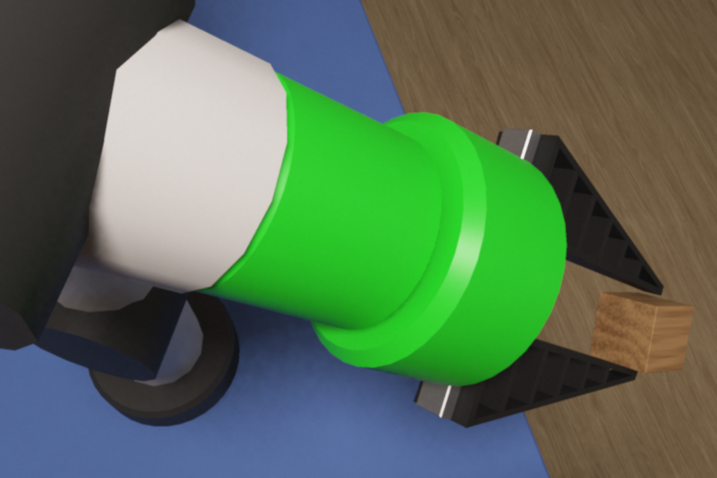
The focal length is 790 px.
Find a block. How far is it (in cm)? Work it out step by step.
Pixel: (641, 331)
Edges: (594, 324), (687, 341)
Apparent size = sqrt((687 - 594)**2 + (341 - 324)**2) = 95 px
Physical size ~ 3.9 cm
Depth = focal length * physical size / apparent size = 790 * 3.9 / 95 = 32.4 cm
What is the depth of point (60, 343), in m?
0.467
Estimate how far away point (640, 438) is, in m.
1.301
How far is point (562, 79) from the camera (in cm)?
162.1
